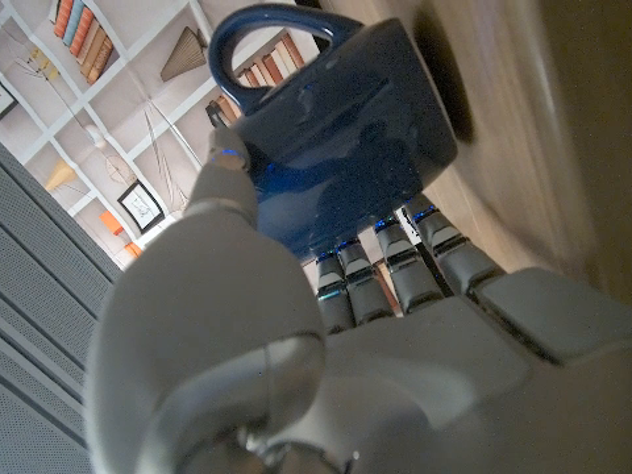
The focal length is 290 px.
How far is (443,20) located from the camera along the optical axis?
96 mm

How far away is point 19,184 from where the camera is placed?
4.970 ft

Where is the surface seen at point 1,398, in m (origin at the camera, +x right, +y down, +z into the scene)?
(-1.164, 0.551, 1.090)

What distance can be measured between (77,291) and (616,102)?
195.7 centimetres

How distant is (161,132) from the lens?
751 millimetres

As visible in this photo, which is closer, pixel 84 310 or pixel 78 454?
pixel 78 454

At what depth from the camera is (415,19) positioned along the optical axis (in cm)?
11.9

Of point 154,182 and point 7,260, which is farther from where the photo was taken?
point 7,260

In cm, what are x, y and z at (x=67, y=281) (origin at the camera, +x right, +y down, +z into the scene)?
(-125.6, 20.8, 149.9)

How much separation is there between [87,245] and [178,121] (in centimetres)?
136.9

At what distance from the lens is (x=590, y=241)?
0.08 meters

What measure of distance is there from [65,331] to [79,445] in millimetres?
466

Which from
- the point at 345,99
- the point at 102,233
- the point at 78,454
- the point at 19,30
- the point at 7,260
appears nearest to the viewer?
the point at 345,99

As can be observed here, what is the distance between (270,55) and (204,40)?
0.489 feet

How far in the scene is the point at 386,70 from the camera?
0.10 metres

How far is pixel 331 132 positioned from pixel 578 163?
7.2 cm

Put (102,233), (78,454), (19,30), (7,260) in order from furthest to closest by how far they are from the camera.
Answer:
(7,260) > (78,454) > (102,233) > (19,30)

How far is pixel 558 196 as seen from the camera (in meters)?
0.08

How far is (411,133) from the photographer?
0.11 m

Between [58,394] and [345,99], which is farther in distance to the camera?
[58,394]

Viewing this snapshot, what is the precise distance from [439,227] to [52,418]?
66.31 inches

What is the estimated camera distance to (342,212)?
0.12m

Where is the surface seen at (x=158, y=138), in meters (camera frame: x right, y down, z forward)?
(-0.399, -0.228, 0.758)
